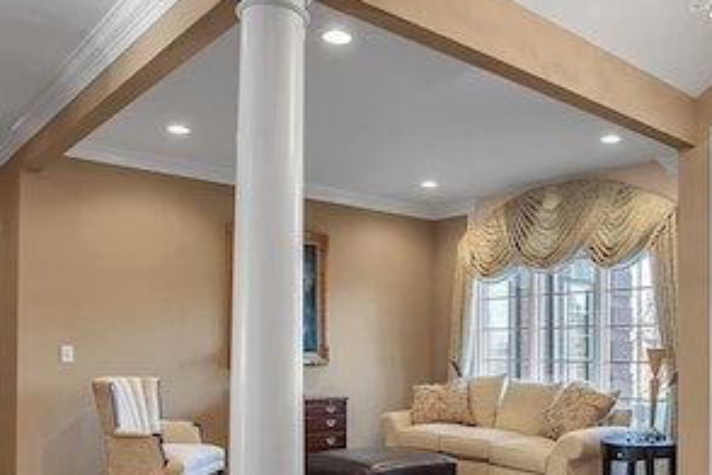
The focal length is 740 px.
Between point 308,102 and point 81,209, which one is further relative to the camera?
point 81,209

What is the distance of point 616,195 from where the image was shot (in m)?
6.06

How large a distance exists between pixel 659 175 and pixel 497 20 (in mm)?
3046

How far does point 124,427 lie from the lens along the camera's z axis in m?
5.22

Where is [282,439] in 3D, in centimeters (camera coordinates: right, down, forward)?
(-24, 69, 249)

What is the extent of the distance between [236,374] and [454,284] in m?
5.30

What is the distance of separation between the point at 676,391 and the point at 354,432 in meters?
3.65

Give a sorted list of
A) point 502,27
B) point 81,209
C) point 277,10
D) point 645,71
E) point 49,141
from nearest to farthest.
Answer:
point 277,10
point 502,27
point 645,71
point 49,141
point 81,209

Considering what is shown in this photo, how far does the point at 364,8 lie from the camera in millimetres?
3009

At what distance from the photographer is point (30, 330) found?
5618mm

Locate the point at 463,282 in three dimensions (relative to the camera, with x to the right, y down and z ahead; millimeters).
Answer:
(1108, 462, 7466)

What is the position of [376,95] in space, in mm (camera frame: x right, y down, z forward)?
(155, -845, 4769)

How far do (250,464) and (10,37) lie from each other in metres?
2.79

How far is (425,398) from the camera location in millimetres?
6631

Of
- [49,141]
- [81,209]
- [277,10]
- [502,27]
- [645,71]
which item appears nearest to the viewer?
[277,10]

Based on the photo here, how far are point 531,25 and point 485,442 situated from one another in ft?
10.5

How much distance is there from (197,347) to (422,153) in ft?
8.04

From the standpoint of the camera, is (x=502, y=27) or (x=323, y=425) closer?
(x=502, y=27)

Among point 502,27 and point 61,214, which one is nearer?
point 502,27

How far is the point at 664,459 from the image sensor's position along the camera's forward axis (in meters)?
4.98

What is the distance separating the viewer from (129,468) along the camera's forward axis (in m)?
5.06

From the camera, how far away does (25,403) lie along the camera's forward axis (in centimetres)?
553

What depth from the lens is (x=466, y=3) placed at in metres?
3.30
